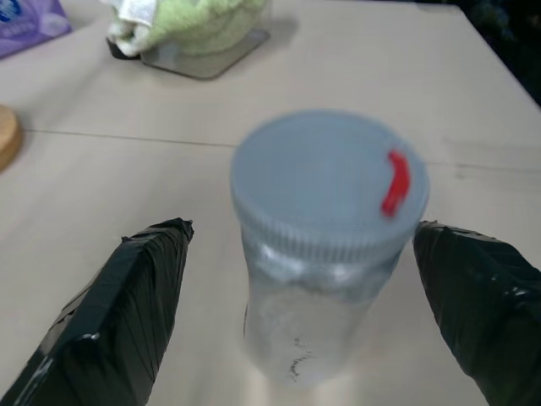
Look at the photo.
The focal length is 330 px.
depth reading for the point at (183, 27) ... 11.6 inches
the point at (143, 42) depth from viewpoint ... 11.4 inches
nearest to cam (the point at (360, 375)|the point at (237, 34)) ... the point at (360, 375)
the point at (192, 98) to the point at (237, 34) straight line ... 3.3 inches
